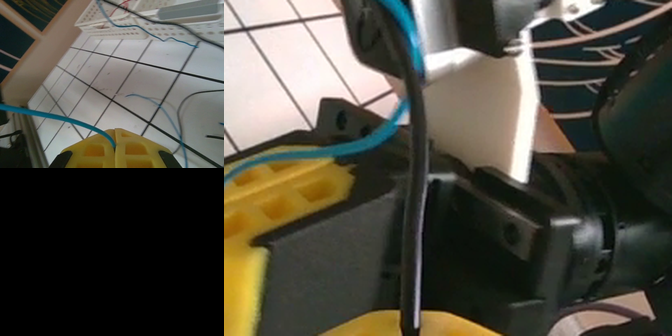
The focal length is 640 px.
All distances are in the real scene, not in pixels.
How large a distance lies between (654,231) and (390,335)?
0.155 meters

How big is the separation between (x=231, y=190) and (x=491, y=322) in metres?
0.074

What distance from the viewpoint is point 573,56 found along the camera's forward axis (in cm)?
70.1

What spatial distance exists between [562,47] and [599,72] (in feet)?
0.156

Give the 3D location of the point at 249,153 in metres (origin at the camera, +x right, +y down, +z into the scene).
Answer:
(-0.057, -0.004, 0.180)

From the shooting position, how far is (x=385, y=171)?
0.168m

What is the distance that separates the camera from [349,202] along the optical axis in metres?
0.156

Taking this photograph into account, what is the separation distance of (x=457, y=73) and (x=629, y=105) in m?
0.063

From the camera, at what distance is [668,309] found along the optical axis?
0.843 feet

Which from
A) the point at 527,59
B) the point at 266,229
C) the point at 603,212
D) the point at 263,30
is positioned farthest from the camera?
the point at 263,30

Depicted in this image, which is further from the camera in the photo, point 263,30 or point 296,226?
point 263,30

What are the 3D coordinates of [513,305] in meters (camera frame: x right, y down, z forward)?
(0.016, 0.034, 0.164)

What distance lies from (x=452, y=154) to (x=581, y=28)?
1.761ft

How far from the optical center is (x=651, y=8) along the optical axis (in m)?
0.669

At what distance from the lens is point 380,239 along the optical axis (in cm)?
16.1

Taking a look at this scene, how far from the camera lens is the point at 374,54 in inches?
7.00

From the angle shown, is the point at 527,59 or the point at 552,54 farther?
the point at 552,54

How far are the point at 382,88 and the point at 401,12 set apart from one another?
51.7 cm

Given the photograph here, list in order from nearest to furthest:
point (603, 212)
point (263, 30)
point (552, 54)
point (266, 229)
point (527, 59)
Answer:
point (266, 229) < point (527, 59) < point (603, 212) < point (263, 30) < point (552, 54)

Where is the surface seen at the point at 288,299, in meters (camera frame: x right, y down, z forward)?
(-0.037, 0.030, 0.149)

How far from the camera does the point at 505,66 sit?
0.567 ft

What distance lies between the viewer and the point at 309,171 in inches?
6.68
